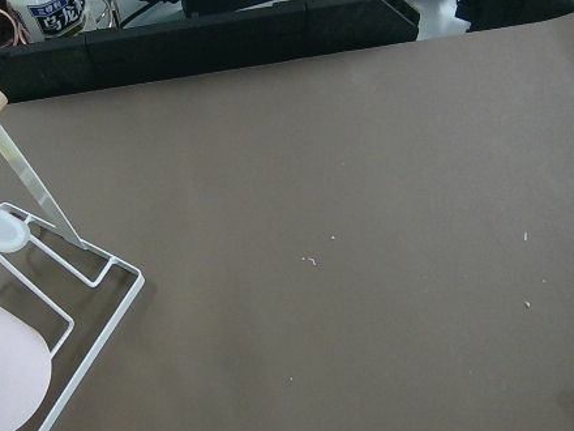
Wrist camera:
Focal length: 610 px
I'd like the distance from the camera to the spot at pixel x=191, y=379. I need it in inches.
It's 16.4 in away.
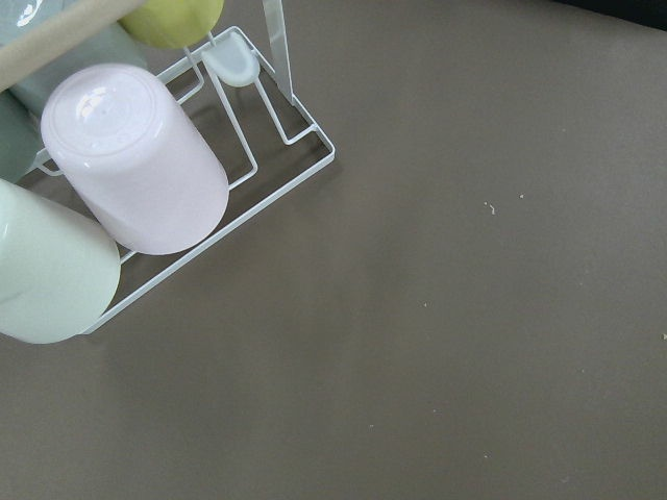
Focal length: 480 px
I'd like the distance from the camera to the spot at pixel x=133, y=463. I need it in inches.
It's 13.0 in away.
